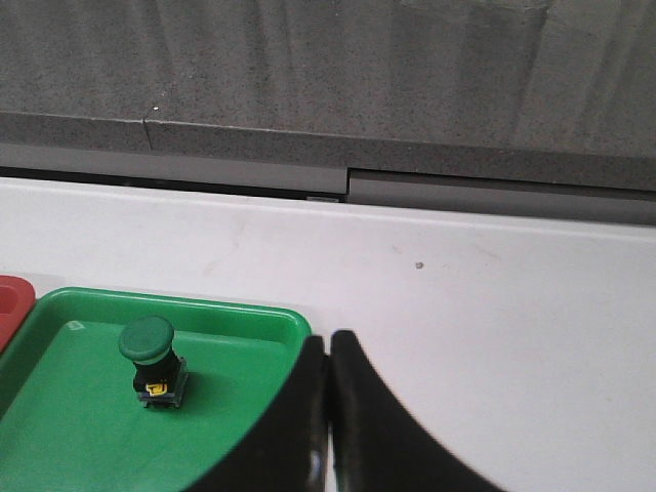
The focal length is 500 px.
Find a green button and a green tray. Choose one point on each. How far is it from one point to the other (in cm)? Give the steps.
Green button: at (147, 337), depth ≈ 36.2 cm
Green tray: at (76, 429), depth ≈ 39.2 cm
Difference in the image plane ≈ 10.0 cm
Depth difference = 39.2 - 36.2 = 3.0 cm
Straight-line distance = √(difference in the image plane² + depth difference²) = √(10.0² + 3.0²) = 10.4 cm
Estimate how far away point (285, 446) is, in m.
0.07
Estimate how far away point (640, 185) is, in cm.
52.9
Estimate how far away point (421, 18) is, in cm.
78.6
